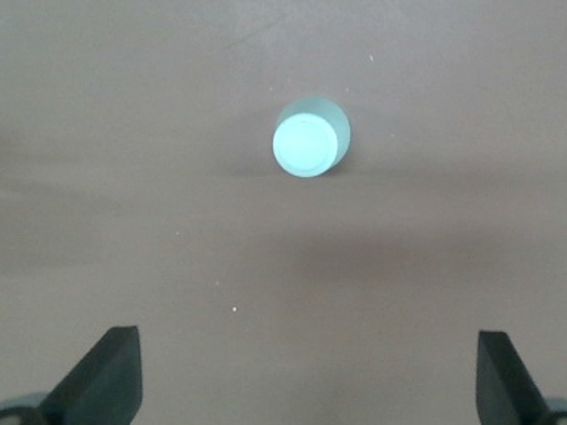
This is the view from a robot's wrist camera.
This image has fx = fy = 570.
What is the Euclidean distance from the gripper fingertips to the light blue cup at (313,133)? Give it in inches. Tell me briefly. Measured at the fingertips, my distance to the light blue cup at (313,133) is 13.2 in.
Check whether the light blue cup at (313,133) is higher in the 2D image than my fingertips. Yes.
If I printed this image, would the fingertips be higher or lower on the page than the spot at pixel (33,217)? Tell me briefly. The fingertips are lower in the image.
